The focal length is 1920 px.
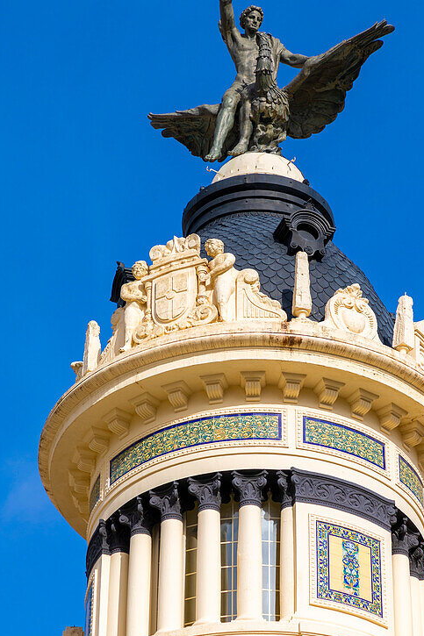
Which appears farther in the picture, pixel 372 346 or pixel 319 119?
pixel 319 119

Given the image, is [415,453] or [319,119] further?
[319,119]

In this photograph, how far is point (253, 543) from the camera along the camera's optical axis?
28.7 metres

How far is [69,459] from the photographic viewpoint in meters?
31.8

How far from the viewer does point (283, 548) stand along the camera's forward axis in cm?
2869

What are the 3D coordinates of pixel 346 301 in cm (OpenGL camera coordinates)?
(216, 27, -3084)

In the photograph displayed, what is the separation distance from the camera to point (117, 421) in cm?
3066

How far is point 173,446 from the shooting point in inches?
1172

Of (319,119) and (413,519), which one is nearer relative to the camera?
(413,519)

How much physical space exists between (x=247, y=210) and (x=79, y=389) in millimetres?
5720

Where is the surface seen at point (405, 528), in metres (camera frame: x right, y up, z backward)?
(3.03, -3.30, -30.01)

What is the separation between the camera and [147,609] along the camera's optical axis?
29129 mm

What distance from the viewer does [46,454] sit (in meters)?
31.9

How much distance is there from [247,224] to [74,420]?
5.34m

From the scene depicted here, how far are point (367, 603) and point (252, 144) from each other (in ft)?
37.2

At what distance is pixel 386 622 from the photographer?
28.6 m

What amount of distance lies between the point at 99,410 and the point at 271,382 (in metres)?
2.87

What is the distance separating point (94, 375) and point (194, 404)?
171 centimetres

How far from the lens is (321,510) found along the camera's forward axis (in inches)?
1139

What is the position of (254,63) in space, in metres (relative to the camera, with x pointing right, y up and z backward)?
(0.83, 5.04, -37.87)

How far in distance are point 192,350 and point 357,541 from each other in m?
3.90
